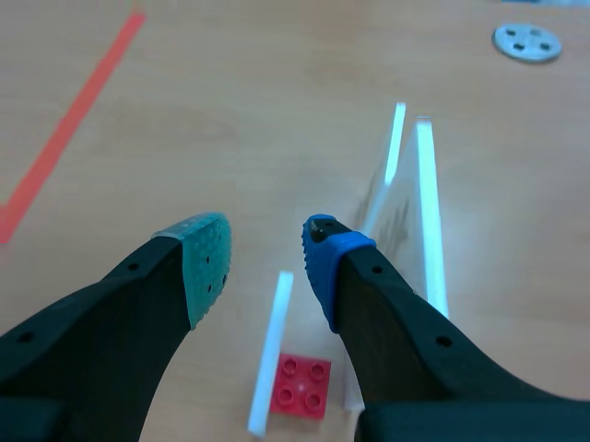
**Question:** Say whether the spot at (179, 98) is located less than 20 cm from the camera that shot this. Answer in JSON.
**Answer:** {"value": false}

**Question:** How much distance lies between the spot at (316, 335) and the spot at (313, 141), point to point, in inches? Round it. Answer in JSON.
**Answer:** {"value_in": 7}

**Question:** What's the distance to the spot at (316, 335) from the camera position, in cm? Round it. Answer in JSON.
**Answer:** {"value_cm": 25}

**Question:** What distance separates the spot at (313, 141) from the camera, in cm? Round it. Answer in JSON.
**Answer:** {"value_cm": 35}

